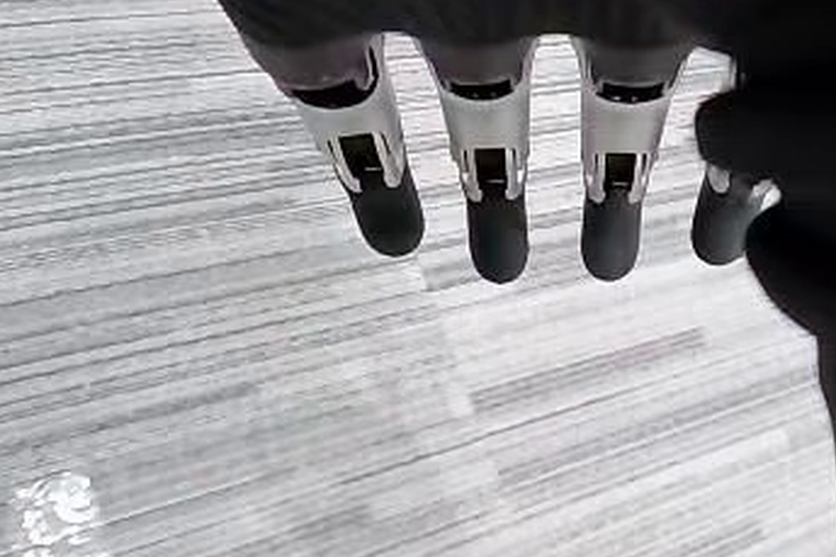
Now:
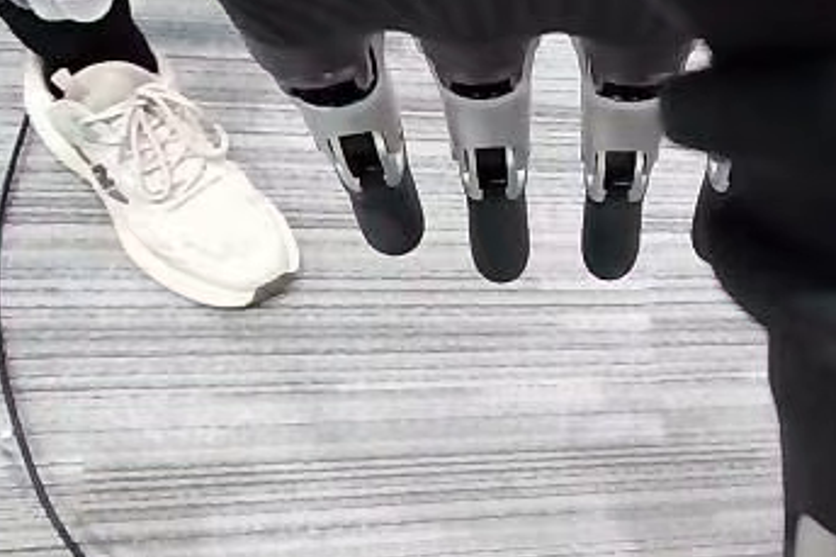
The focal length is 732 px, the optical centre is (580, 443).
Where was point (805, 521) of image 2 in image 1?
on the gripper
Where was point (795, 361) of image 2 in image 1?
on the gripper
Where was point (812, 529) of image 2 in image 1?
on the gripper
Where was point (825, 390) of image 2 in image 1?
on the gripper
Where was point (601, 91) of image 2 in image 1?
on the gripper
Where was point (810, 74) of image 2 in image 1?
on the gripper
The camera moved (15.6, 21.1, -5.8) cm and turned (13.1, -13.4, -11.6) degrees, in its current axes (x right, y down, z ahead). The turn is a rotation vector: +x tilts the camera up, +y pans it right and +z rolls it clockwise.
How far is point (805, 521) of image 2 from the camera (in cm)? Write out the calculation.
Match in image 1: it moves with the camera, so can't triangulate
Estimated depth: about 7.9 cm
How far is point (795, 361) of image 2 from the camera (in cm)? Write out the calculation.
Match in image 1: it moves with the camera, so can't triangulate
Estimated depth: about 6.8 cm
